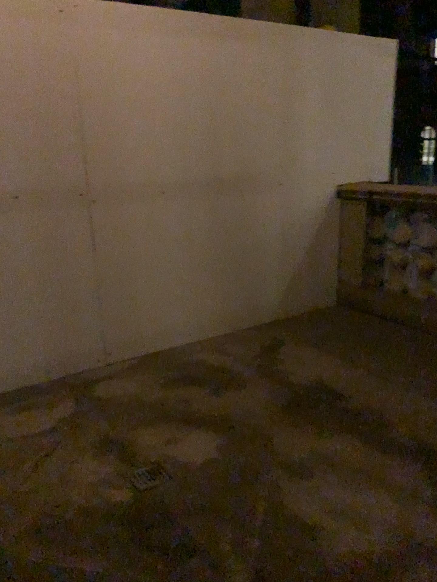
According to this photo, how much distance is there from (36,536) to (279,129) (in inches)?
112

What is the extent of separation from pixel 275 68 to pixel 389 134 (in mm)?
1219

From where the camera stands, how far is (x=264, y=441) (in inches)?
88.8

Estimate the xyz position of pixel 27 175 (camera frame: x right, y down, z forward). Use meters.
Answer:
(-1.04, -0.60, 2.66)

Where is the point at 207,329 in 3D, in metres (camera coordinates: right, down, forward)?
(-0.07, 0.32, 3.48)

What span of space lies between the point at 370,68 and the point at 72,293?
8.98 feet

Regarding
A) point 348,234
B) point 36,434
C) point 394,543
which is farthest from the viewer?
point 348,234

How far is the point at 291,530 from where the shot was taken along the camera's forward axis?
1731mm

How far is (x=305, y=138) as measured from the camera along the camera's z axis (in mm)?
3590

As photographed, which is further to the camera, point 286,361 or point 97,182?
point 286,361

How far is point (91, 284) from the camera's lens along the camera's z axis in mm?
2959

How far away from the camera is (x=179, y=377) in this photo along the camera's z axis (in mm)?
2904

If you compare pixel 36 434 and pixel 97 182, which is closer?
pixel 36 434

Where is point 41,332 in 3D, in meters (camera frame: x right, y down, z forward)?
(-1.03, 0.28, 2.84)

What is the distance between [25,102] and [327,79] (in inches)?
84.1

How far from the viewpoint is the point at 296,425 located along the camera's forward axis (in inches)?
93.5

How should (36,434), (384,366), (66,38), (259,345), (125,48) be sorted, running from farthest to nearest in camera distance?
(259,345) > (384,366) > (125,48) > (66,38) > (36,434)

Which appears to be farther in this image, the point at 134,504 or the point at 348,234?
the point at 348,234

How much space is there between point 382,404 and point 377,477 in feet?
1.95

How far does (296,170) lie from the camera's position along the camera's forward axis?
361cm

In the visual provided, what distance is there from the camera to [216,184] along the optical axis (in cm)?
329

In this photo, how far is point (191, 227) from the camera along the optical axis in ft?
10.7

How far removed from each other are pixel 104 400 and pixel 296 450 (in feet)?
3.53
